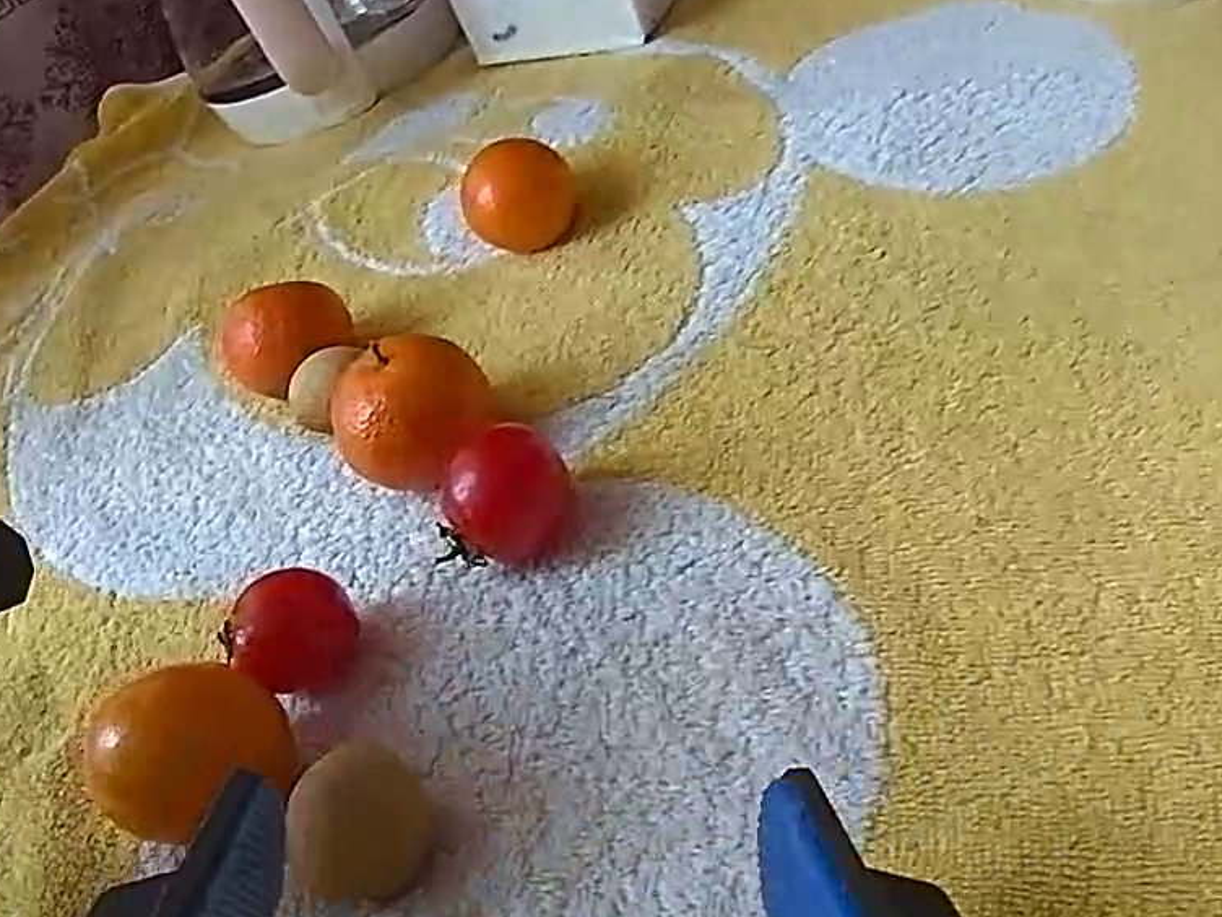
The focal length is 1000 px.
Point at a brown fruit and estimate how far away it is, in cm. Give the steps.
Position in the image: (363, 821)
Endpoints: (364, 738), (364, 904)
Apparent size = 904 - 738 = 166 px
Actual size ≈ 3.0 cm
Distance = focal length · actual size / apparent size = 1000 · 3.0 / 166 = 18.1 cm
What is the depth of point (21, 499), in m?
0.33
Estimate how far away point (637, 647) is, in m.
0.20
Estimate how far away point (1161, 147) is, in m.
0.24
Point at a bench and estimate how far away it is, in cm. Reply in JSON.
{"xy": [1094, 517], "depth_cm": 17.6}
